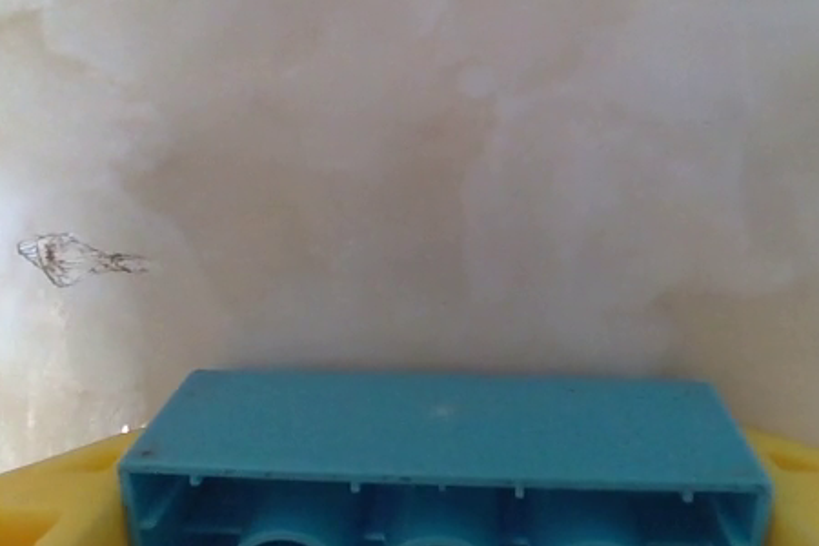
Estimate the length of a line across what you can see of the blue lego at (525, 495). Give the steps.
Physical size ≈ 6.4 cm
Edge pixels: (122, 495), (772, 495)
Size in the image = 772 - 122 = 650 px
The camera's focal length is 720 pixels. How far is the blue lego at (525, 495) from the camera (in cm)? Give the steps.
Distance = focal length × physical size / size in the image = 720 × 6.4 / 650 = 7.1 cm
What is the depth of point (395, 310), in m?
0.091
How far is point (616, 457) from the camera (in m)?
0.072
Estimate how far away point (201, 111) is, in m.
0.086
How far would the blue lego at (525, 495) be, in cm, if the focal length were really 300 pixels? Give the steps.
Distance = focal length × physical size / size in the image = 300 × 6.4 / 650 = 3.0 cm
